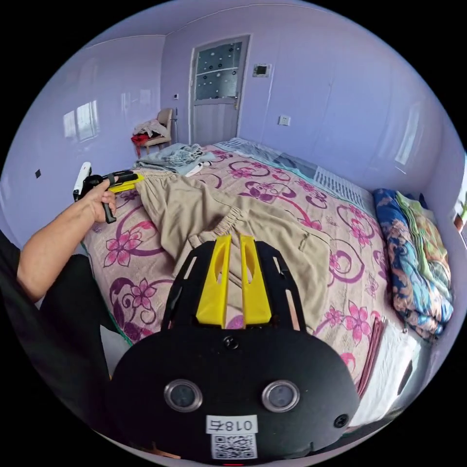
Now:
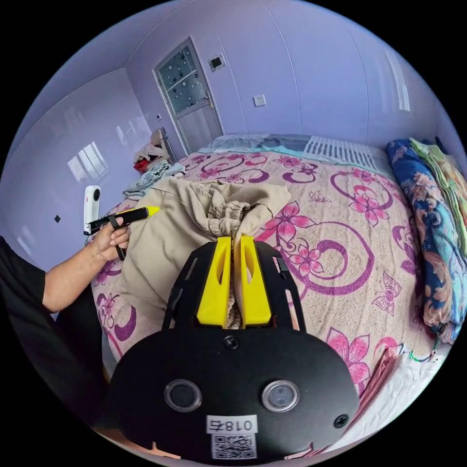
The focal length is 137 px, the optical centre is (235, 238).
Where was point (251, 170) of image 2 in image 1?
[280, 185]
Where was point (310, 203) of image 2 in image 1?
[327, 224]
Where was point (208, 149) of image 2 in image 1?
[226, 147]
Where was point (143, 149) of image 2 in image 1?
[148, 123]
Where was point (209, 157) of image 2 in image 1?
[232, 156]
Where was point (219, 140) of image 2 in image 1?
[235, 142]
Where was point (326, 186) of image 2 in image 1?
[335, 214]
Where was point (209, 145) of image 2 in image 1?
[226, 143]
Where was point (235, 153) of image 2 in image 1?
[257, 161]
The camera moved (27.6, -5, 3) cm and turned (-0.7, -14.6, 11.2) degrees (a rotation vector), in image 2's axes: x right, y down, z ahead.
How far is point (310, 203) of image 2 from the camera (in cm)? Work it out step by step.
Match in image 1: (327, 224)
Lens distortion: too large to triangulate
Depth by eye ≈ 37.8 cm
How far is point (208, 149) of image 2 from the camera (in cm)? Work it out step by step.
Match in image 1: (226, 147)
Lens distortion: too large to triangulate
Depth by eye ≈ 106.3 cm
